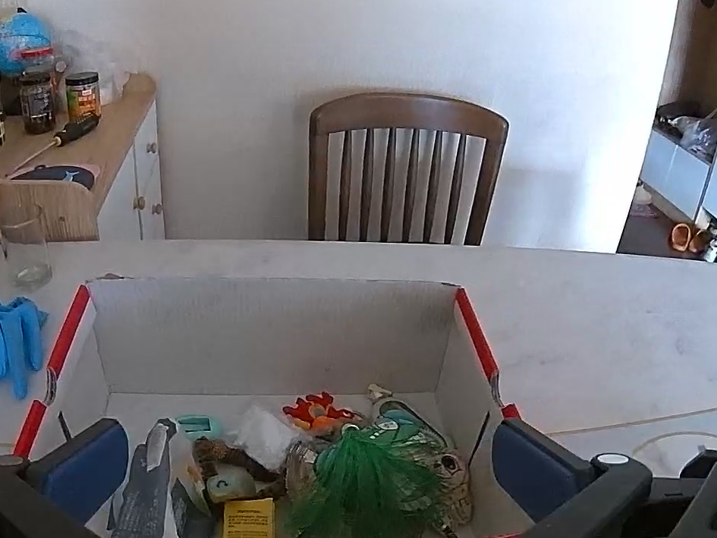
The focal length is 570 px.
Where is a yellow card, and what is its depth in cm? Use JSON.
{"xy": [246, 525], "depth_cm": 32.2}
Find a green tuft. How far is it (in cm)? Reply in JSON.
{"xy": [362, 479], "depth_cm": 30.6}
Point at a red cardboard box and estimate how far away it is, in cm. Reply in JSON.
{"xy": [477, 329], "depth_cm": 37.9}
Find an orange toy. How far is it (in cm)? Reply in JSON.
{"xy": [317, 410], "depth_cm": 43.3}
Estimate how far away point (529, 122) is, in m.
1.315
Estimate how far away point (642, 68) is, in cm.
124.5
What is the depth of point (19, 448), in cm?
26.7
